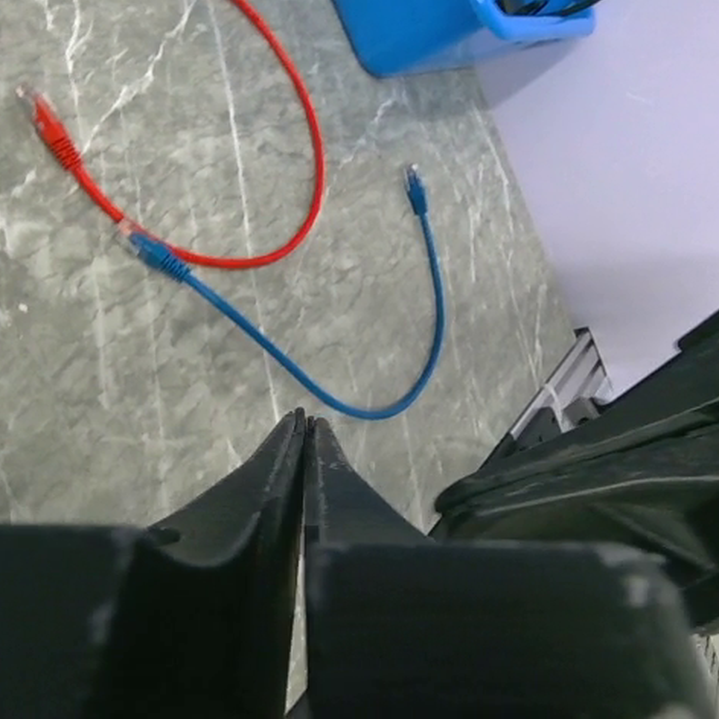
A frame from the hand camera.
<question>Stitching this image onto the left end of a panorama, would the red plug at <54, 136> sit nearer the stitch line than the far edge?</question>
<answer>No</answer>
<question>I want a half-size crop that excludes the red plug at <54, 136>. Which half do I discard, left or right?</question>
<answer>Left</answer>
